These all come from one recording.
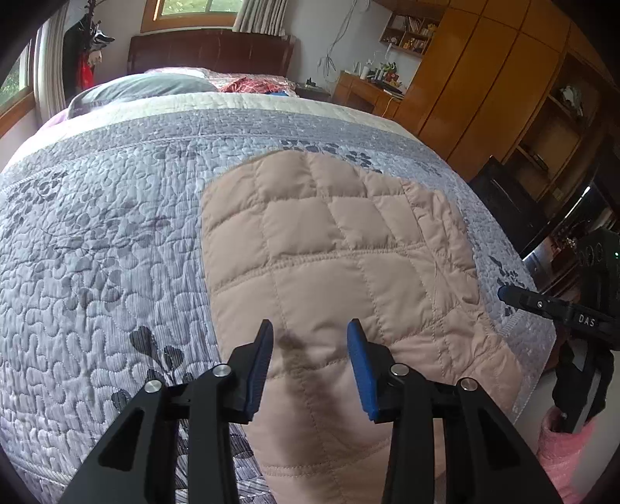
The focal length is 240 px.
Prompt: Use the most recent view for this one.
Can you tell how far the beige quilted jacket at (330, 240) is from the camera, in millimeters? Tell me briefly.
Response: 169 mm from the camera.

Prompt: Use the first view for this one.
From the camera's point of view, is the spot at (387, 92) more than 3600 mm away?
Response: no

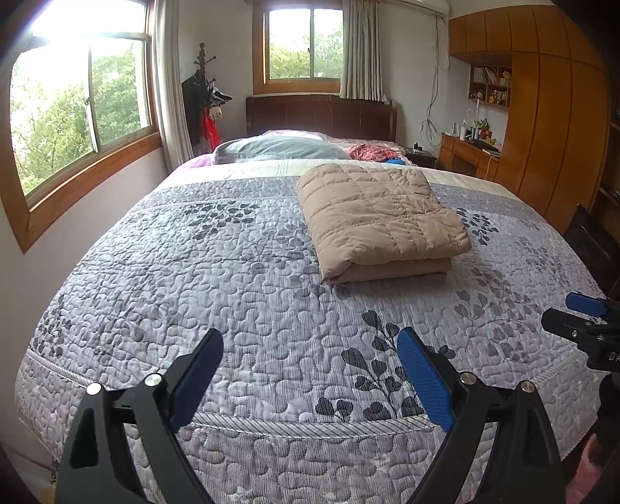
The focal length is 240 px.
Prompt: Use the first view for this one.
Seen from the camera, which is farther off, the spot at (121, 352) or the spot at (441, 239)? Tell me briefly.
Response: The spot at (441, 239) is the more distant one.

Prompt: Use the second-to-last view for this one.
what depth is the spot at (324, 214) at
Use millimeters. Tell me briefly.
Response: Maybe 181 mm.

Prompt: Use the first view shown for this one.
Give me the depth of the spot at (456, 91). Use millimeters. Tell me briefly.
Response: I'd say 1176 mm.

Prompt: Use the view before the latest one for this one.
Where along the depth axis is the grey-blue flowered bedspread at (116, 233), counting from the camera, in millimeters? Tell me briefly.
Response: 202 mm, roughly.

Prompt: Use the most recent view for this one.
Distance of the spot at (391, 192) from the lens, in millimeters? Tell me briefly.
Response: Roughly 379 mm.

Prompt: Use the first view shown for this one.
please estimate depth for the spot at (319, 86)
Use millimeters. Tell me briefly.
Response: Somewhere near 2340 mm.

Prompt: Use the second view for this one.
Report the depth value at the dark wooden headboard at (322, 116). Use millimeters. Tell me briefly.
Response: About 2398 mm.

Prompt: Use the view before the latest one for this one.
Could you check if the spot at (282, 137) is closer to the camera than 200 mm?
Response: no

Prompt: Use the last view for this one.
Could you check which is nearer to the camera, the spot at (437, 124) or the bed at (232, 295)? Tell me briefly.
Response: Should be the bed at (232, 295).

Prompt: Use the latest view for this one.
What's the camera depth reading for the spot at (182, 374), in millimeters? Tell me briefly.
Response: Roughly 73 mm.

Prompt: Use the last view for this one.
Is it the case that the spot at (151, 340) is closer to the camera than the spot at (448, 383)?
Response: no

